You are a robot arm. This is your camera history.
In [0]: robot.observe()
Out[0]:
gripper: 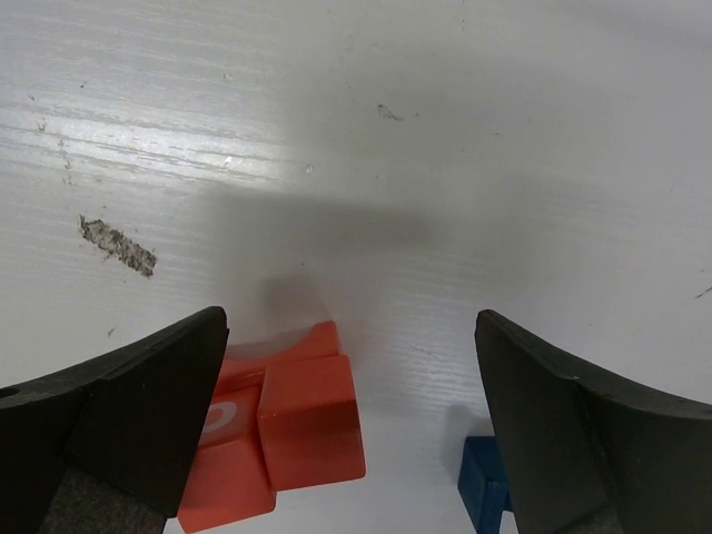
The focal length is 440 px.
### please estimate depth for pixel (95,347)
17.6 cm

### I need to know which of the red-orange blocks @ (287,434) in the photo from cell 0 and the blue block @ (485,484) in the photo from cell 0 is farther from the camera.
the blue block

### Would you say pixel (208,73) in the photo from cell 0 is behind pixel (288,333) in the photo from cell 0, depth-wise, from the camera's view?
no

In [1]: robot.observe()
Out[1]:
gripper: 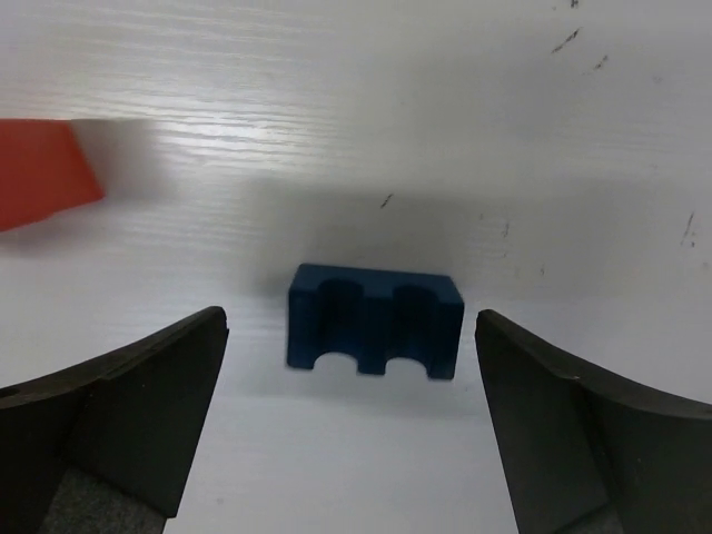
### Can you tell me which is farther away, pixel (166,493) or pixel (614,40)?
pixel (614,40)

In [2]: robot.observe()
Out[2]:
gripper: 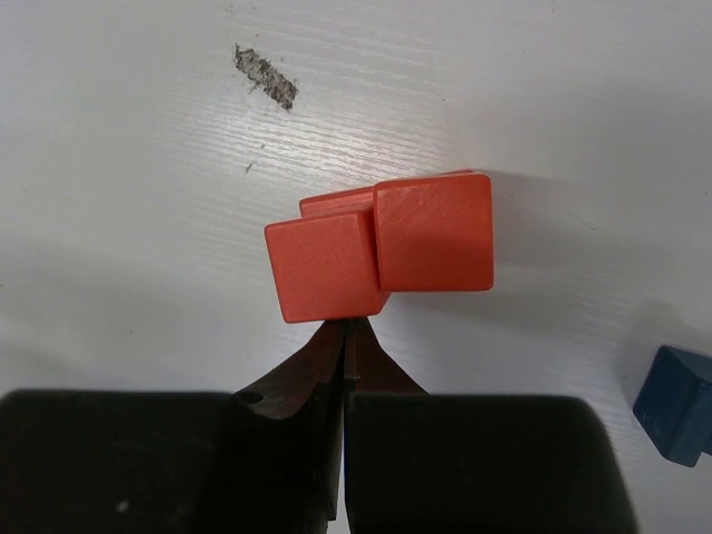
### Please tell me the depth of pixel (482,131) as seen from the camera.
15.9 cm

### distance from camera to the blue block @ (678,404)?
14.2 cm

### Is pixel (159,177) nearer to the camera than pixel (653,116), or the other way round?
pixel (653,116)

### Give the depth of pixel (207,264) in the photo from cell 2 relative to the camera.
19.6 cm

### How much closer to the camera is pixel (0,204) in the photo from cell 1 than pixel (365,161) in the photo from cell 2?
5.5 cm

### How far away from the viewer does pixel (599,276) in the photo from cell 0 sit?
19.5 cm

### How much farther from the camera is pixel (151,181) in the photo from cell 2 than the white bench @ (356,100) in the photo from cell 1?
4.1 cm

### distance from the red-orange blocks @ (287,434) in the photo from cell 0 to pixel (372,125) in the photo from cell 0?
11.3 cm

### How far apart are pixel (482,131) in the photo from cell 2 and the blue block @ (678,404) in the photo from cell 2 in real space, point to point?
11.3 cm

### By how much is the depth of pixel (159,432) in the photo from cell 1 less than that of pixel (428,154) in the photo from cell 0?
7.0 cm

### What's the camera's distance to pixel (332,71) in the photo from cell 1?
14.9 cm

